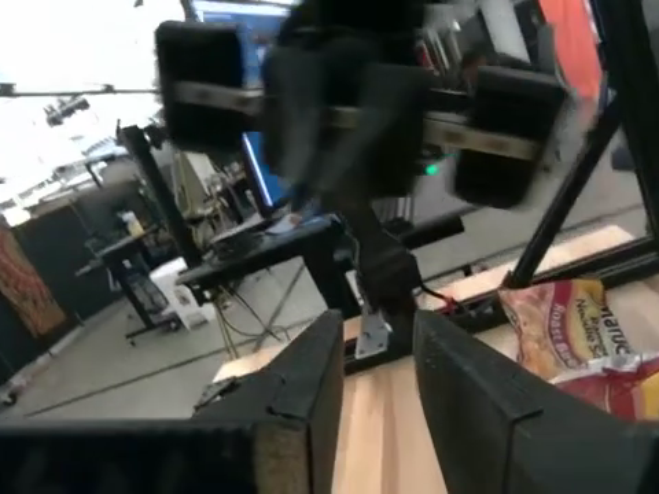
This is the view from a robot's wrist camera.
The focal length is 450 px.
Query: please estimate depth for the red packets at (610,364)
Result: 1.0 feet
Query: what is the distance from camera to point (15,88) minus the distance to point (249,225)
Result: 7.7 feet
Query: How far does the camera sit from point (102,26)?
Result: 12.8 feet
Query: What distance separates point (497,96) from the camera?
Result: 0.6 feet
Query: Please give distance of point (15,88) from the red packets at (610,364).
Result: 14.7 feet
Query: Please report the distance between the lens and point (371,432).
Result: 1.7 feet
